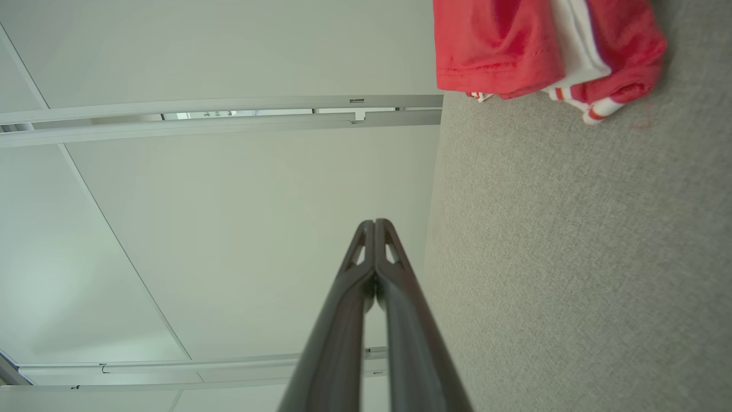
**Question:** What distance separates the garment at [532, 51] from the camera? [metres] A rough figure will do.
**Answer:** 0.13

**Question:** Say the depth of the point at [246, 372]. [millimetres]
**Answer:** 1359

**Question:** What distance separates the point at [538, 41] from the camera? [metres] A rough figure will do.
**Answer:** 0.13

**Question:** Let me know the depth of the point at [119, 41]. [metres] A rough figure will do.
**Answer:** 0.62

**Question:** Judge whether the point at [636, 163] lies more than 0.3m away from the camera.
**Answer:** Nope.

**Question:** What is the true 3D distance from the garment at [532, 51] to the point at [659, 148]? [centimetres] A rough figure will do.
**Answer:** 7

